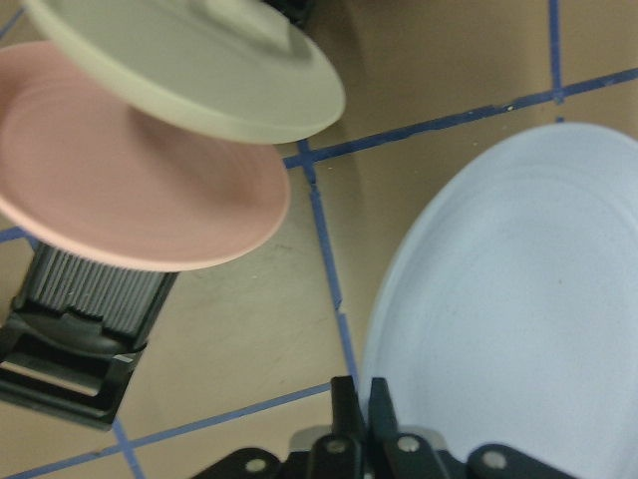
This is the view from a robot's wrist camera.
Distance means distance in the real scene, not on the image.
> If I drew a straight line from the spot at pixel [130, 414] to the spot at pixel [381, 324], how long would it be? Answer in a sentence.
The 3D distance between the spot at pixel [130, 414] and the spot at pixel [381, 324] comes to 42.1 cm.
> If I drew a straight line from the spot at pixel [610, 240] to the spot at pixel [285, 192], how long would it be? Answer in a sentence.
The 3D distance between the spot at pixel [610, 240] and the spot at pixel [285, 192] comes to 21.3 cm.
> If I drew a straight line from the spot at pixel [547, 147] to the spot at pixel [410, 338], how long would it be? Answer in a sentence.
The 3D distance between the spot at pixel [547, 147] and the spot at pixel [410, 338] comes to 9.1 cm.
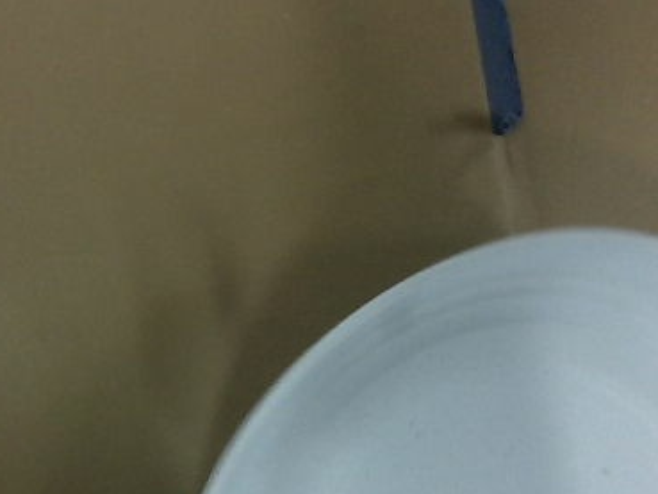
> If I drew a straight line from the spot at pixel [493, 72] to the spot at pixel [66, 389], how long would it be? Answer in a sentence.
The 3D distance between the spot at pixel [493, 72] and the spot at pixel [66, 389] comes to 15.1 cm.
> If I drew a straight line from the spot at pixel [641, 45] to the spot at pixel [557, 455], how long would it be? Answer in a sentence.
The 3D distance between the spot at pixel [641, 45] and the spot at pixel [557, 455] comes to 12.3 cm.
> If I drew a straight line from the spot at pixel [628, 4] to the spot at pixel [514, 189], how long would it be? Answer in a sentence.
The 3D distance between the spot at pixel [628, 4] and the spot at pixel [514, 189] comes to 6.1 cm.
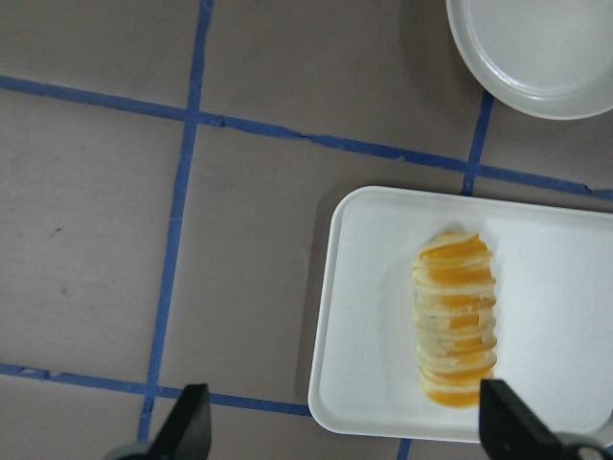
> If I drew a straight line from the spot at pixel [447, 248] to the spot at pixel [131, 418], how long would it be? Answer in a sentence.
The 3D distance between the spot at pixel [447, 248] and the spot at pixel [131, 418] comes to 30.7 cm.
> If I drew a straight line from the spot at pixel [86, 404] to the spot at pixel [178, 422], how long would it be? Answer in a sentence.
The 3D distance between the spot at pixel [86, 404] and the spot at pixel [178, 422] comes to 32.2 cm.
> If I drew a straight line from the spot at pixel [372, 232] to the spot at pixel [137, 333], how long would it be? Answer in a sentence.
The 3D distance between the spot at pixel [372, 232] and the spot at pixel [137, 333] comes to 21.6 cm.
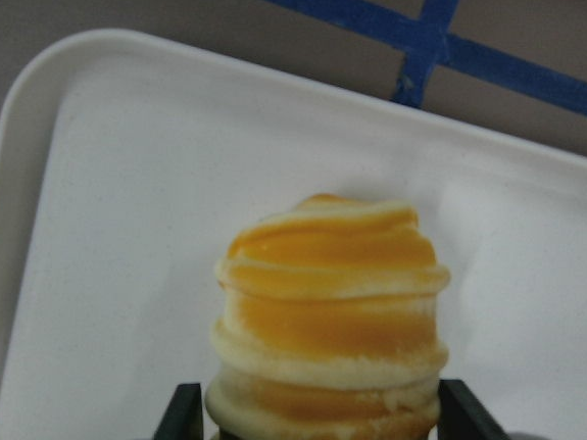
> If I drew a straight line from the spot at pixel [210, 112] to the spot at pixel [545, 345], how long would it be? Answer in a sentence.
The 3D distance between the spot at pixel [210, 112] and the spot at pixel [545, 345] comes to 13.3 cm.
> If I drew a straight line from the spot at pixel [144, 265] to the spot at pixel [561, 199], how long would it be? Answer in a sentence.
The 3D distance between the spot at pixel [144, 265] and the spot at pixel [561, 199] comes to 13.5 cm.
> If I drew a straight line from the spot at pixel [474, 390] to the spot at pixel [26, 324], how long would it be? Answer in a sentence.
The 3D distance between the spot at pixel [474, 390] and the spot at pixel [26, 324] comes to 15.0 cm.
